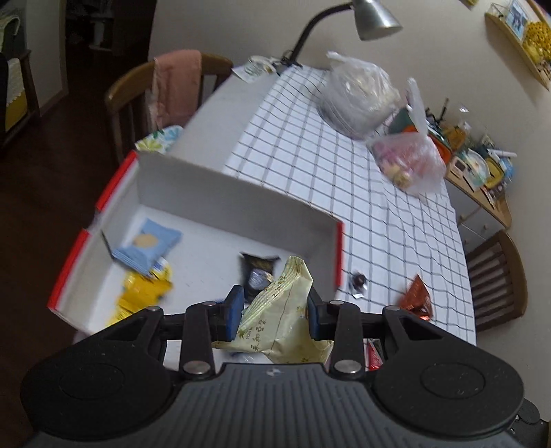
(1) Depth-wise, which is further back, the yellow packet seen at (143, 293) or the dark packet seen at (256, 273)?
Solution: dark packet
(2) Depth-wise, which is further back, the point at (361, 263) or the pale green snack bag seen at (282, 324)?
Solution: point at (361, 263)
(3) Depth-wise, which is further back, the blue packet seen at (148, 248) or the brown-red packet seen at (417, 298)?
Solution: brown-red packet
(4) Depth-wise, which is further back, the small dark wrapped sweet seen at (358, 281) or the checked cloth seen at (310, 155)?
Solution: checked cloth
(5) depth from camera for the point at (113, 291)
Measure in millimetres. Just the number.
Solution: 275
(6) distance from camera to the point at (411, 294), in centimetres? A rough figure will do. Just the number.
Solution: 39
